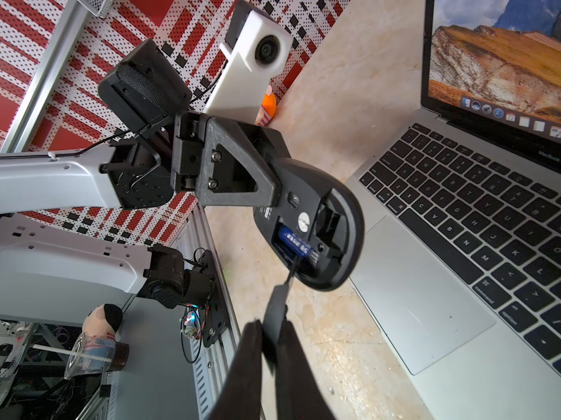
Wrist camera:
**Question:** Range to the spot at pixel (493, 360)? (Unit: inches) A rough figure will do.
**Answer:** 8 in.

**Question:** Range to the spot at pixel (143, 15)? (Unit: inches) A rough figure will do.
**Answer:** 18 in.

**Question:** Range to the spot at pixel (494, 276)? (Unit: inches) A rough figure will do.
**Answer:** 9 in.

**Question:** Range to the spot at pixel (14, 165)? (Unit: inches) A rough figure will do.
**Answer:** 9 in.

**Question:** Range to the spot at pixel (470, 187)? (Unit: inches) A rough figure will do.
**Answer:** 10 in.

